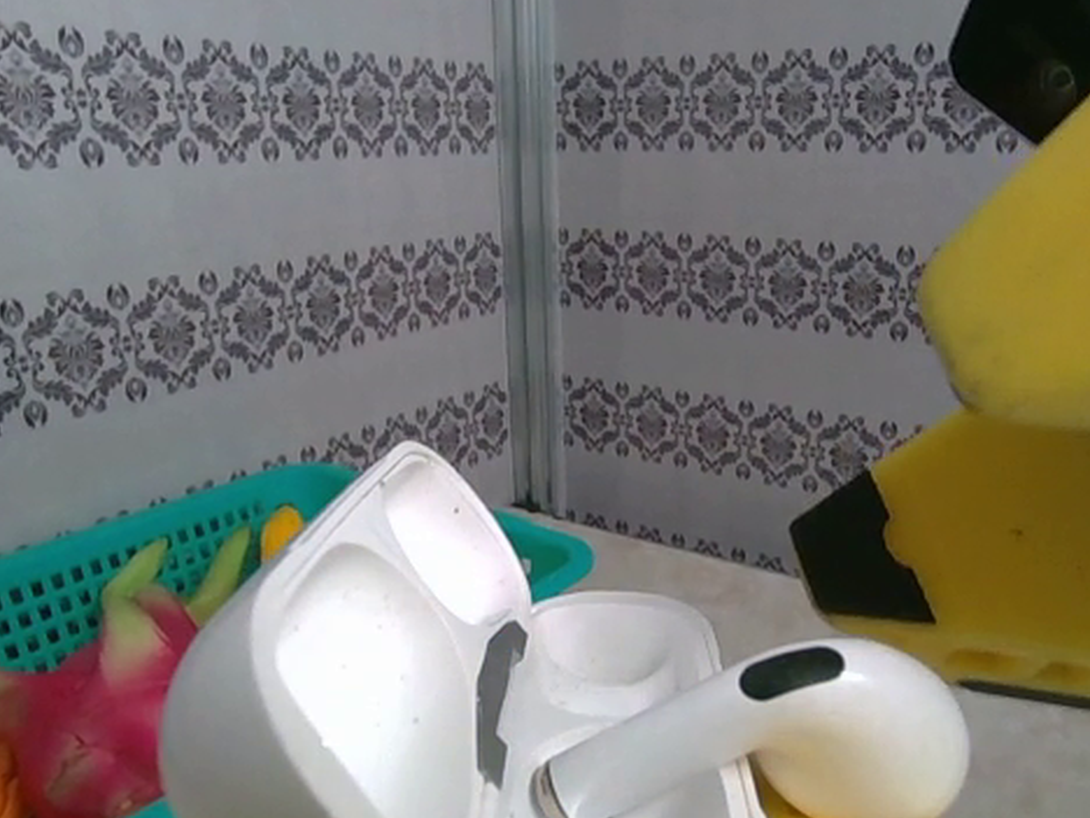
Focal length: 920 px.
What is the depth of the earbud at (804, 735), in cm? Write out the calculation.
True span ≈ 2.9 cm
Endpoints: (595, 734), (968, 737)
Apparent span = √((968 - 595)² + (737 - 734)²) = 373 px
Distance from the camera = focal length · true span / apparent span = 920 · 2.9 / 373 = 7.2 cm
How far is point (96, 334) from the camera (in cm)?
51.8
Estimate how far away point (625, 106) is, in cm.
73.7
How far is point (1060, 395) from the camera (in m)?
0.067
